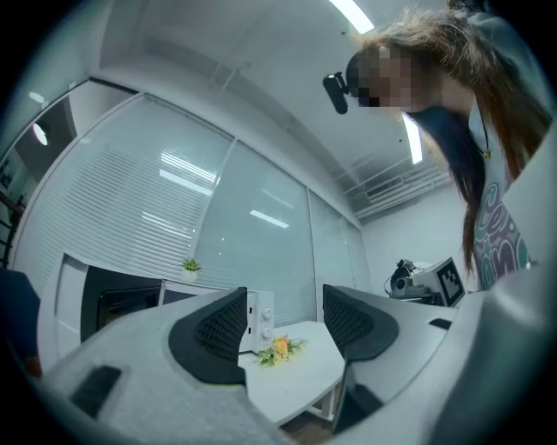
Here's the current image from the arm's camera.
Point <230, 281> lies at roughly 71.1 centimeters from the camera.
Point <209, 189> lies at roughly 81.2 centimeters from the camera.
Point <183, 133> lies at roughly 77.8 centimeters from the camera.
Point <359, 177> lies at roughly 276.6 centimeters from the camera.
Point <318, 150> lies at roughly 238.1 centimeters from the camera.
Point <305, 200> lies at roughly 163.2 centimeters from the camera.
